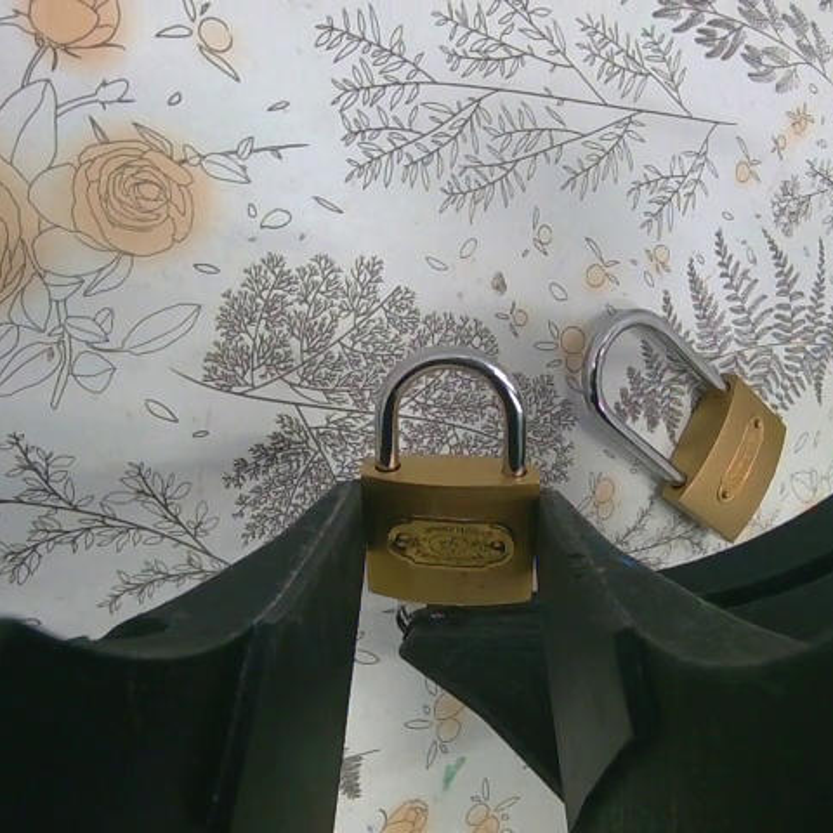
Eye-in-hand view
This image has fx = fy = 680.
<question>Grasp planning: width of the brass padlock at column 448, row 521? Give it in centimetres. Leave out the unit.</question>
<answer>3.6</answer>
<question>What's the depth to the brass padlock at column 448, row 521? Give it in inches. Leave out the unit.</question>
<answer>5.4</answer>
